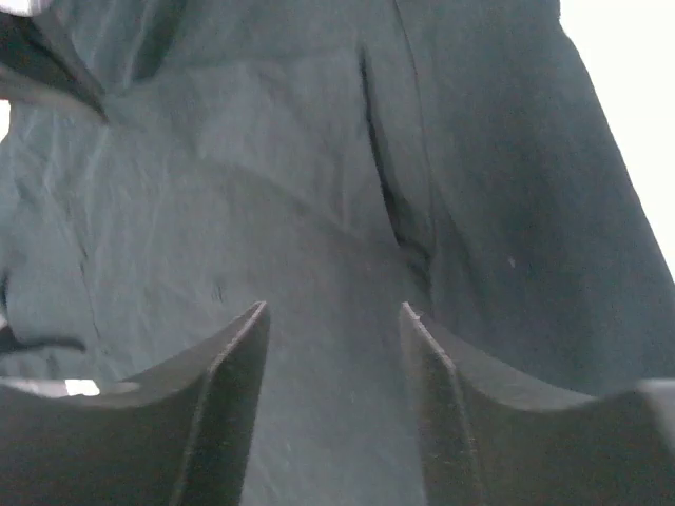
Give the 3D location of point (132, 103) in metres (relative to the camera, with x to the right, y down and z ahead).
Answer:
(-0.140, -0.105, 0.279)

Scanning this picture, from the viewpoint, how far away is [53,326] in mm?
363

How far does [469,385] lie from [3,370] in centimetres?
40.6

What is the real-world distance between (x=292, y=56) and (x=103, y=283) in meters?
0.231

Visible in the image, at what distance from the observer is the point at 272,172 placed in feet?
0.776

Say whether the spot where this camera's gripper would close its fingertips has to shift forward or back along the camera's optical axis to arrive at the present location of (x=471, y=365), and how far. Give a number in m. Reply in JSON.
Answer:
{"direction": "back", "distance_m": 0.060}

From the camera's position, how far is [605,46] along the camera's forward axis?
15.9cm

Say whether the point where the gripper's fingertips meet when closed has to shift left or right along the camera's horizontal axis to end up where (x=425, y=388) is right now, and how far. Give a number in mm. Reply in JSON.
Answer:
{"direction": "right", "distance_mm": 25}

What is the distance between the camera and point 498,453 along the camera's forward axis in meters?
0.061

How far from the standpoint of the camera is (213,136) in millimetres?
252

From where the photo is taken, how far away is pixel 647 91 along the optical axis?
15.5 cm

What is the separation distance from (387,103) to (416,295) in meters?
0.096

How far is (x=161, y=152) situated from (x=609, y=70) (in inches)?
9.85

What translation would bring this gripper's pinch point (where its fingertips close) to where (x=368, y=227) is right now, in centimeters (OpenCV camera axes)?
(1.7, -3.5, 6.6)

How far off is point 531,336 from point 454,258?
4.9 cm

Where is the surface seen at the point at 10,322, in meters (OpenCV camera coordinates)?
(-0.293, 0.057, 0.365)

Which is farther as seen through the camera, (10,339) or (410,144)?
(10,339)

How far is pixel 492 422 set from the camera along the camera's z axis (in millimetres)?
63

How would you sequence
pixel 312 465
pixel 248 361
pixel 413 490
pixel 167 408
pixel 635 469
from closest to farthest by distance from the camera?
pixel 635 469
pixel 167 408
pixel 248 361
pixel 413 490
pixel 312 465

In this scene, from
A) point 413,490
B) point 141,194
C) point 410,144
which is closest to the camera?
point 410,144

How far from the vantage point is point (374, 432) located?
234mm

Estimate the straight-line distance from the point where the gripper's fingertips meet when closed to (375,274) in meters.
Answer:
0.073

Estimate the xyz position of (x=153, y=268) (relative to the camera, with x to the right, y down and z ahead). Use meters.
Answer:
(-0.132, 0.008, 0.296)

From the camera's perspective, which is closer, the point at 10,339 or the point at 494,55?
the point at 494,55

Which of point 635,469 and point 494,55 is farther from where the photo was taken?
point 494,55

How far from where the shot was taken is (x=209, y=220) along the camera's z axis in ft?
0.867

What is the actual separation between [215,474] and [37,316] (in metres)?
0.363
